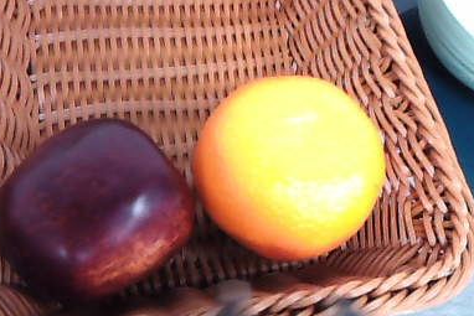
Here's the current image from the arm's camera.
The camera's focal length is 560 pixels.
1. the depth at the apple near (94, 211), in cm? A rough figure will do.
18cm.
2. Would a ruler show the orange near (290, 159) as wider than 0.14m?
No.
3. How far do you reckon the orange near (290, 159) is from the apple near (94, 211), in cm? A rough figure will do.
7cm.
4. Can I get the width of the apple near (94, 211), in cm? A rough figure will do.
6cm.
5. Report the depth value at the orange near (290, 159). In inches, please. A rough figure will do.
8in.
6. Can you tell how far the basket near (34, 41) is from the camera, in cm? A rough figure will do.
27cm.
